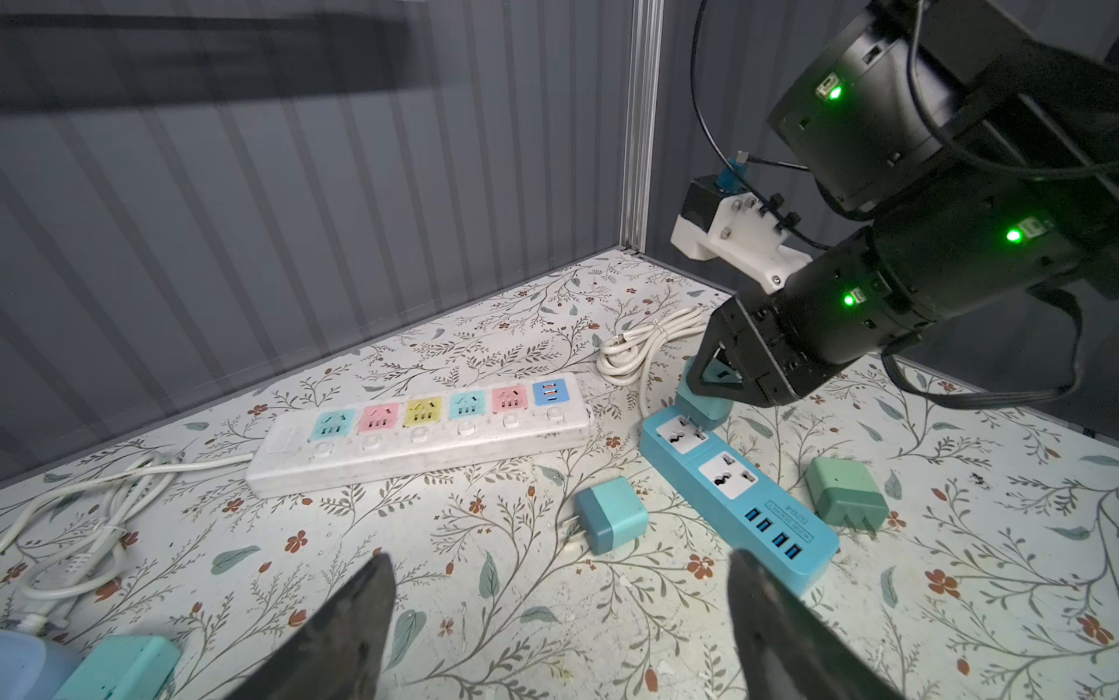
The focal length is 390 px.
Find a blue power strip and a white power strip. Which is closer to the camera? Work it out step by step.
Blue power strip: at (752, 511), depth ≈ 29.1 cm
White power strip: at (379, 441), depth ≈ 35.3 cm
Depths: 29.1 < 35.3
Closer: blue power strip
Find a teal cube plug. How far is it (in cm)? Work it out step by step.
Pixel: (845, 492)
Opposite edges: (844, 524), (851, 460)
Size in pixels = √((851 − 844)² + (524 − 460)²) = 64 px
Physical size ≈ 4.9 cm
Depth = focal length × physical size / size in pixels = 390 × 4.9 / 64 = 29.9 cm
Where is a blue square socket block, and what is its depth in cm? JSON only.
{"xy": [335, 421], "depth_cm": 37.6}
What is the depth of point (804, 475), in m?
0.348
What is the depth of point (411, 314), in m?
0.605
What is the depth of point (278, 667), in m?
0.062
